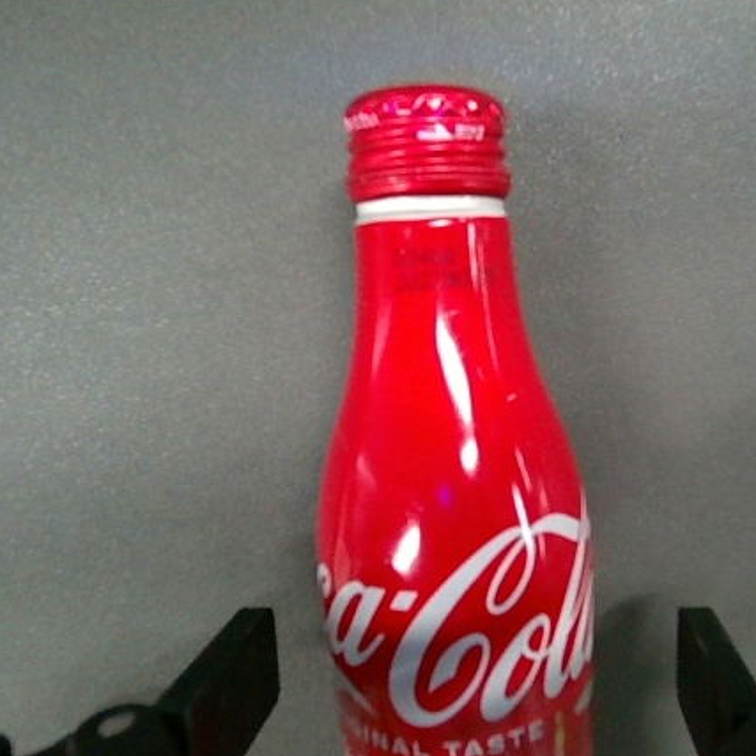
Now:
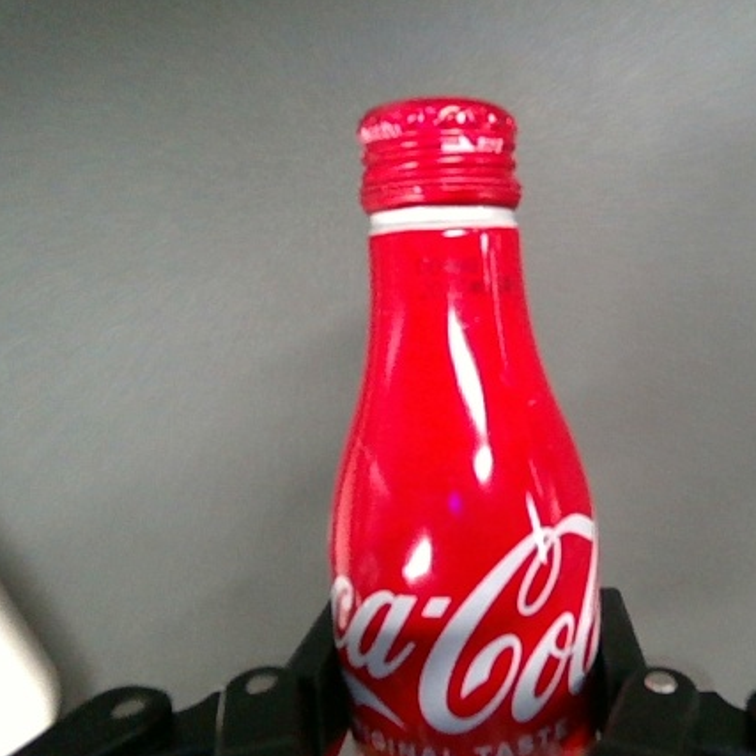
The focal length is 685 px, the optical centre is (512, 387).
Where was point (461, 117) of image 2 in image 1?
moved
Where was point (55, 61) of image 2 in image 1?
out of view
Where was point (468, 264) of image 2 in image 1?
moved
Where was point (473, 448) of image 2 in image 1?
moved
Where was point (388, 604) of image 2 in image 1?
moved
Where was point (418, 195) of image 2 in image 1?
moved
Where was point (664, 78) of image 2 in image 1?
out of view
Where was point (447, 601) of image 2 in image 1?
moved
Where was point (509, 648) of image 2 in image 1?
moved
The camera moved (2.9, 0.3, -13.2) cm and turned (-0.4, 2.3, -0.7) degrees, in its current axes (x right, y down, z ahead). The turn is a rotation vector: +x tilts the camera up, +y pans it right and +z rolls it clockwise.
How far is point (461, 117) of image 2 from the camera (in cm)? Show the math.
Match in image 1: it moved, so can't triangulate
Depth ~ 11.2 cm
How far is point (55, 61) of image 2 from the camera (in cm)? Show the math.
Match in image 1: out of view, so can't triangulate
Depth ~ 24.8 cm
